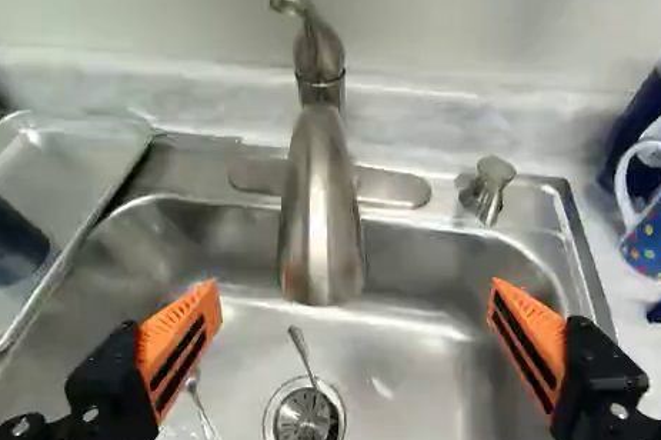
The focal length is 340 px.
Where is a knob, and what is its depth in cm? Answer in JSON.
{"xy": [490, 190], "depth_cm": 39.0}
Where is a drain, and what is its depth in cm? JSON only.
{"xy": [303, 423], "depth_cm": 47.6}
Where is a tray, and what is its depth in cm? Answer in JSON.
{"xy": [74, 162], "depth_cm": 47.0}
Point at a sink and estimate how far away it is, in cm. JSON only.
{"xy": [439, 426], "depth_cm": 46.7}
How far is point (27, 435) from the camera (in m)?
0.098
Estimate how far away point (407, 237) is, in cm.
42.8
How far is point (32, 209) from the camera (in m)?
0.425
